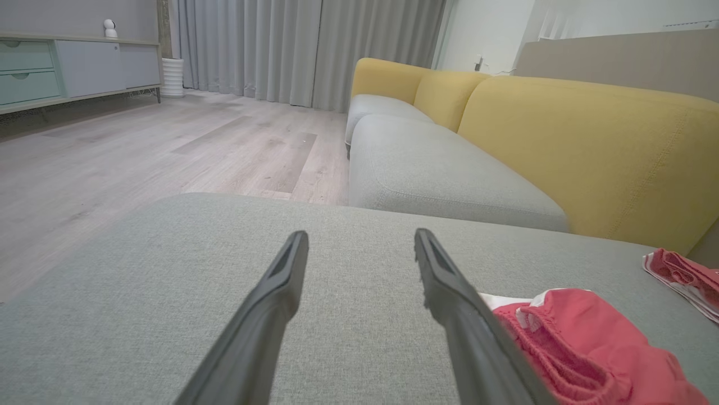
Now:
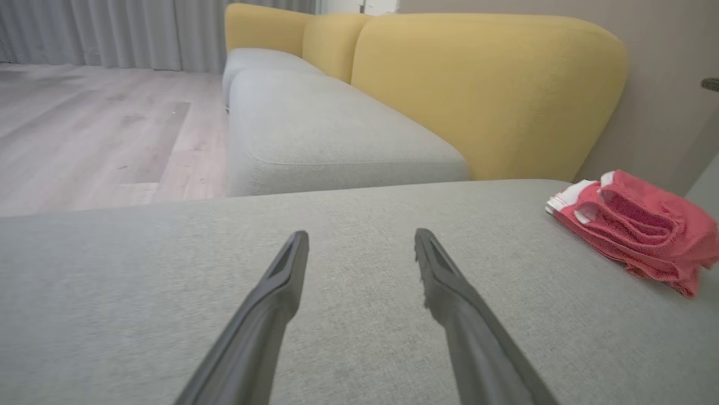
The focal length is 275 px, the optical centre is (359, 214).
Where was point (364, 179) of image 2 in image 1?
[465, 216]
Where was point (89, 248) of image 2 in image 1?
[305, 220]
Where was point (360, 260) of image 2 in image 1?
[468, 262]
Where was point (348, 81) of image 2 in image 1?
[455, 130]
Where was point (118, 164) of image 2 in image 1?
[264, 175]
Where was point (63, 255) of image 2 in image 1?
[293, 220]
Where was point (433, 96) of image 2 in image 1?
[540, 153]
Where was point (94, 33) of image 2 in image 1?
[255, 73]
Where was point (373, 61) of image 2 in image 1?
[483, 115]
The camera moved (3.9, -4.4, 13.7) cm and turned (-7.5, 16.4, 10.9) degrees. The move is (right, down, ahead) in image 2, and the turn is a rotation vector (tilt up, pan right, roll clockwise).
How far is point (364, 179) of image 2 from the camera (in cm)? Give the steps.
Same point in image 1: (465, 216)
Lens distortion: small
With the camera's turn undone = (465, 216) rotated by (7.5, -16.4, -10.9) degrees = (378, 169)
Disparity in x = 378 - 364 = 14 px
Pixels from centre = 378 - 359 = 19 px
Depth = (focal length * move right - pixels from centre * move ahead) / disparity = (275 * 3.9 - 19 * 13.7) / 14 = (1072.5 - 260.3) / 14 = 812.2 / 14 = 58.0 cm
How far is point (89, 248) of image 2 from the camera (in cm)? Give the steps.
Same point in image 1: (305, 220)
Lens distortion: too large to triangulate
Depth by eye ≈ 22.0 cm
